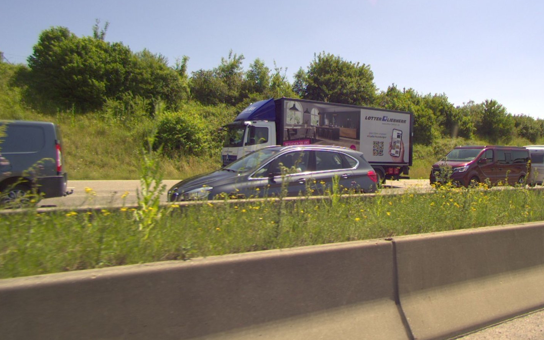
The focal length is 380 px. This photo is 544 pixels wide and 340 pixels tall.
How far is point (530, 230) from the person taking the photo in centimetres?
397

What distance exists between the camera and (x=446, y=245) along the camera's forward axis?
3383 millimetres

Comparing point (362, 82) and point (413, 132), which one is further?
point (362, 82)

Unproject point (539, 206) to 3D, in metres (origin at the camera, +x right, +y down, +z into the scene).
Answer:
(3.46, 0.46, 4.61)

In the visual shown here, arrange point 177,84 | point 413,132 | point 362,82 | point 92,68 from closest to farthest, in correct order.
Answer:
point 413,132 → point 92,68 → point 177,84 → point 362,82

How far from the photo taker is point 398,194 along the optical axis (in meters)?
4.62

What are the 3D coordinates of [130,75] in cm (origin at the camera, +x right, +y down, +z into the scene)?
(-1040, -677, 2881)

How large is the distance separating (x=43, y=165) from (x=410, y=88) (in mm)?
41561

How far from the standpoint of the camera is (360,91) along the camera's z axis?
36620mm

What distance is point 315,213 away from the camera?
13.6 feet

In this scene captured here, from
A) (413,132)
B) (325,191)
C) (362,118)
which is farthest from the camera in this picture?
(413,132)

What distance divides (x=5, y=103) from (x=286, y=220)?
27929mm

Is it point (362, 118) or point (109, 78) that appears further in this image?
point (109, 78)

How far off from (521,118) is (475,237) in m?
59.4

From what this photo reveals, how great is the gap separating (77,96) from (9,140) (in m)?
21.8

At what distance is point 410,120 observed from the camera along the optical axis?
18200 mm

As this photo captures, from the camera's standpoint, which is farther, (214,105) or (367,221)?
(214,105)

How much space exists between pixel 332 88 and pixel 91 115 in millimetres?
20036

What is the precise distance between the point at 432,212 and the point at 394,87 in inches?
1668

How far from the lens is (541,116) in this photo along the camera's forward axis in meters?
57.0

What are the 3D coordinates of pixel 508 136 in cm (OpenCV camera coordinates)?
(3196, -439, 4835)

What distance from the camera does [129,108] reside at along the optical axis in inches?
1105

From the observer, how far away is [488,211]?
404 centimetres
